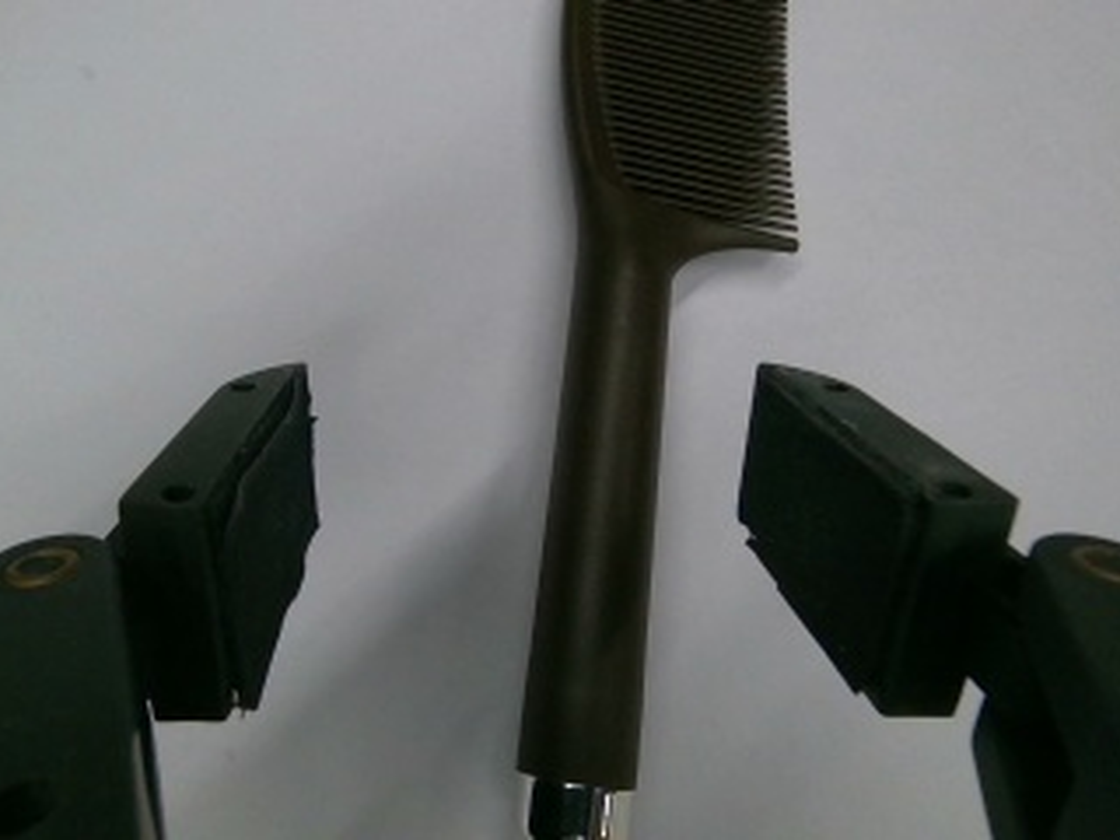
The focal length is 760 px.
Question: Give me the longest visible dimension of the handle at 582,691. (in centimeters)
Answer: 9.5 cm

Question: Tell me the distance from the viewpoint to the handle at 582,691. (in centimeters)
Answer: 11.8 cm

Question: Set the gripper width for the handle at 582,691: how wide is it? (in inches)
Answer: 0.7 in

